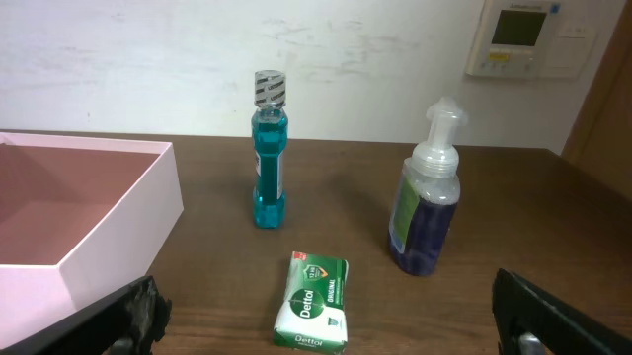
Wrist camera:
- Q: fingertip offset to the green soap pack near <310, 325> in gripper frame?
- 0.3 cm to the left, 13.3 cm down and 10.1 cm forward
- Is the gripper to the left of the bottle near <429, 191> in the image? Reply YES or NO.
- YES
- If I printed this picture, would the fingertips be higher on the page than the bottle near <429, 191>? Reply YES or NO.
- NO
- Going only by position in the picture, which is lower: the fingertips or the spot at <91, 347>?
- the spot at <91, 347>
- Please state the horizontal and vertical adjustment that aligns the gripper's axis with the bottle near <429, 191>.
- 10.6 cm to the right and 6.4 cm down
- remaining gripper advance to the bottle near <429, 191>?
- approximately 19.1 cm
